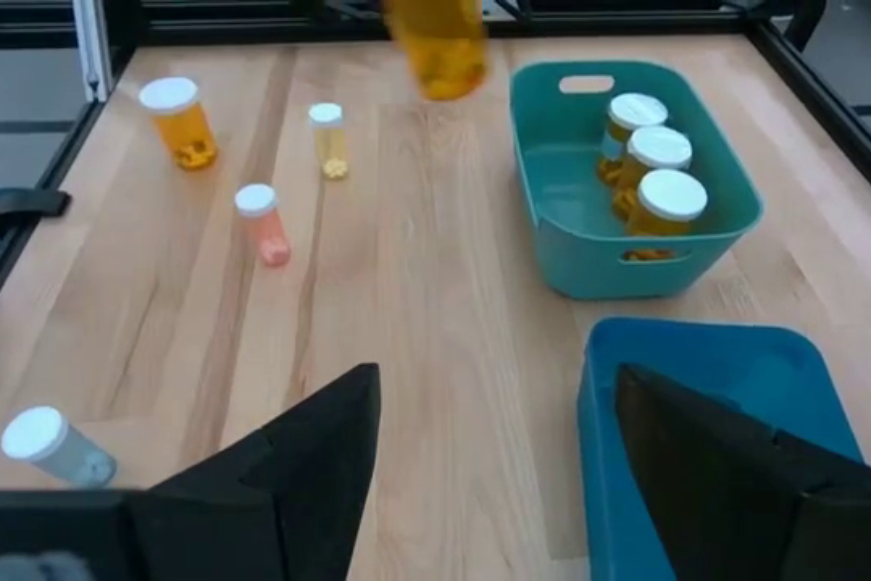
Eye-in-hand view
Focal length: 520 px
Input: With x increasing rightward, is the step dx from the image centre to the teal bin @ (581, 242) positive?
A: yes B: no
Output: A
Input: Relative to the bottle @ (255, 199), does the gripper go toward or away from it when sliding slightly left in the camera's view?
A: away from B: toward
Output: B
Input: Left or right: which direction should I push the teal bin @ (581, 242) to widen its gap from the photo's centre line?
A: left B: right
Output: B
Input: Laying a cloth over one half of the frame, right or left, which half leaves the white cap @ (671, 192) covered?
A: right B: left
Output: A
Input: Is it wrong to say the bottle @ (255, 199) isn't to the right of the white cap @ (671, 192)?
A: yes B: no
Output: B
